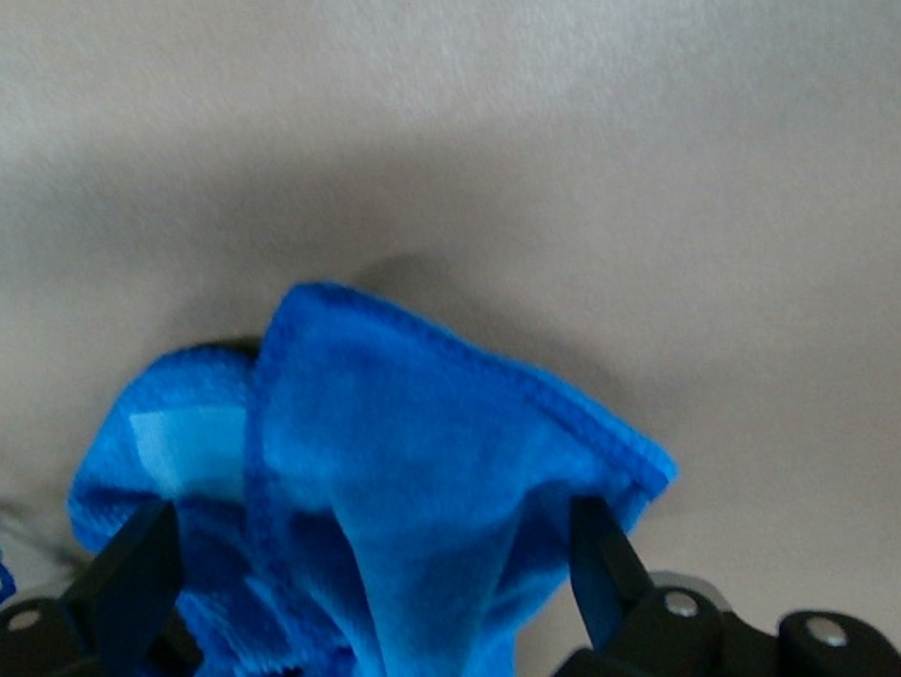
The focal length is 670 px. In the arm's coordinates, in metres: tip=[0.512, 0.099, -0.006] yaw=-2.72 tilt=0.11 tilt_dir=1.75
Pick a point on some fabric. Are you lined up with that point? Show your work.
Fabric: pixel (415, 437)
Spot straight below the gripper: (375, 509)
Offset right in the picture ~ 0.010 m
Offset up in the picture ~ 0.030 m
Picture right, in the arm's axes = (cos(yaw), sin(yaw)) = (cos(-2.72), sin(-2.72)) = (-0.912, -0.409)
Picture up, in the arm's axes = (-sin(yaw), cos(yaw)) = (0.409, -0.912)
Move = offset right * picture right + offset up * picture up = 0.010 * (-0.912, -0.409) + 0.030 * (0.409, -0.912) = (0.003, -0.031) m
Target = tip + move = (0.512, 0.099) + (0.003, -0.031) = (0.515, 0.068) m
Distance to move = sqrt(0.003**2 + (-0.031)**2) = 0.031 m
Lined up (within 0.02 m)? 0.031 >= 0.02, so no
